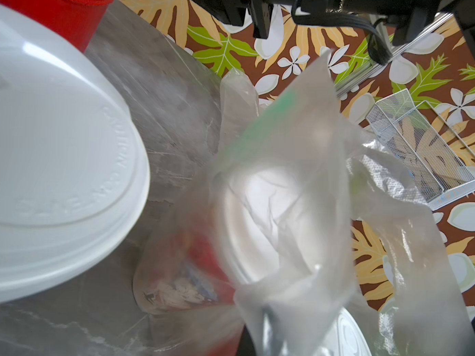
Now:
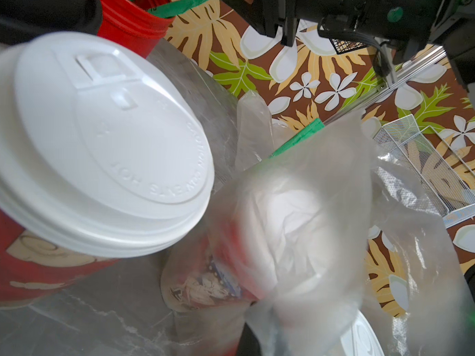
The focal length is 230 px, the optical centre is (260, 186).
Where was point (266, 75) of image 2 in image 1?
[251, 50]
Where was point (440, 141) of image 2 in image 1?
[436, 116]
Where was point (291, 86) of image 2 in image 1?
[279, 62]
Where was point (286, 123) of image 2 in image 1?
[275, 103]
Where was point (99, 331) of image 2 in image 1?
[58, 346]
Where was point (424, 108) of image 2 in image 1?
[420, 81]
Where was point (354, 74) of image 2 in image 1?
[346, 46]
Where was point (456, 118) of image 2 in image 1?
[452, 91]
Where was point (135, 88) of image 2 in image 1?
[7, 60]
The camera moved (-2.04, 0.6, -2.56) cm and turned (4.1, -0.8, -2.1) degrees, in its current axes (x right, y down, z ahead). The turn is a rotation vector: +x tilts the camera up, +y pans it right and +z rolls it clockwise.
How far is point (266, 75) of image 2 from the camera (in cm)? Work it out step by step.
Same point in image 1: (251, 50)
Lens distortion: small, but non-square pixels can throw off triangulation
Depth by eye ≈ 65.6 cm
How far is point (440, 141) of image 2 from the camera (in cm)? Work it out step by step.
Same point in image 1: (436, 116)
Lens distortion: small
With the camera's turn undone = (436, 116) rotated by (-4.1, 0.8, 2.1) degrees = (440, 139)
Shift in y = 139 - 141 = -2 px, too small to triangulate
Depth by eye ≈ 65.4 cm
